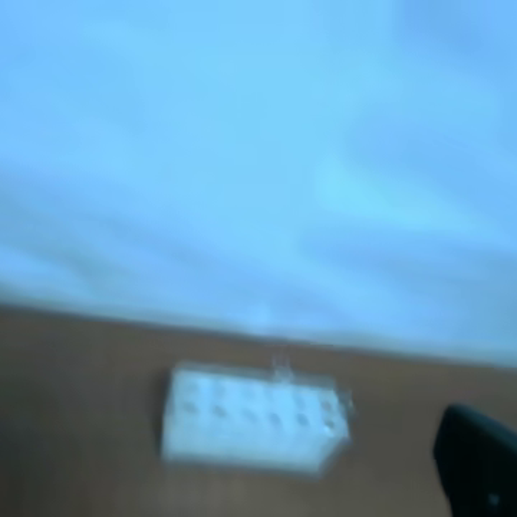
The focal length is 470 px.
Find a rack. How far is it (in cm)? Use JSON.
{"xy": [253, 417], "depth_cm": 45.7}
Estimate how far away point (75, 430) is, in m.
0.495
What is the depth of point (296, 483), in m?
0.504
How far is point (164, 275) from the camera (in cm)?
58.8
